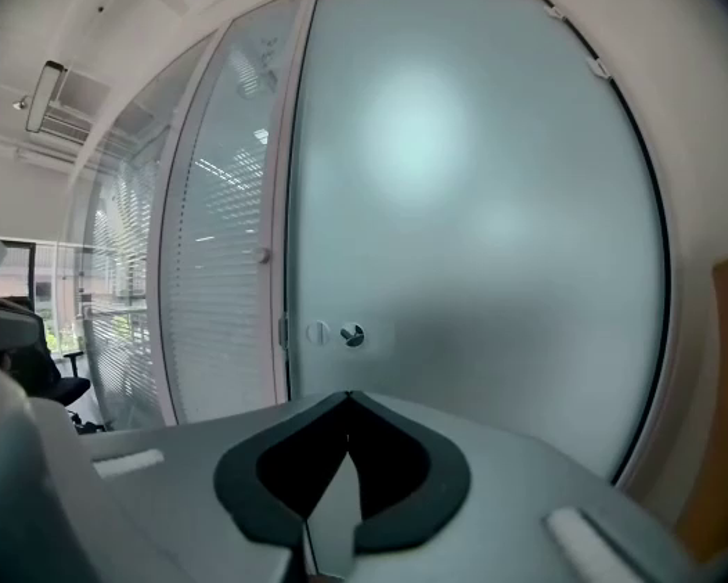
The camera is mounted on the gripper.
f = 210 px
> Which sits in front relative to the camera, the point at 220,269 or the point at 487,287? Reply in plain English.
The point at 487,287, I think.
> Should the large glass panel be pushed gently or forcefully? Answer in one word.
Gently
> How far is the point at 490,378 from me, looking through this camera? Reply in plain English.
It's 30.3 cm away.
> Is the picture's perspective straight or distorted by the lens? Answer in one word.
Distorted
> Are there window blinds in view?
Yes, there are slatted blinds on the left side.
> How far into the scene is the lock fittings near 353,337, counting from the camera? Reply in plain English.
Close to 34.7 cm.
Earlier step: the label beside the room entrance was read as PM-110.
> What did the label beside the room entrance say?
It said PM-110.
> Let me know the depth of the point at 305,236. Reply in plain English.
Maybe 36.3 cm.
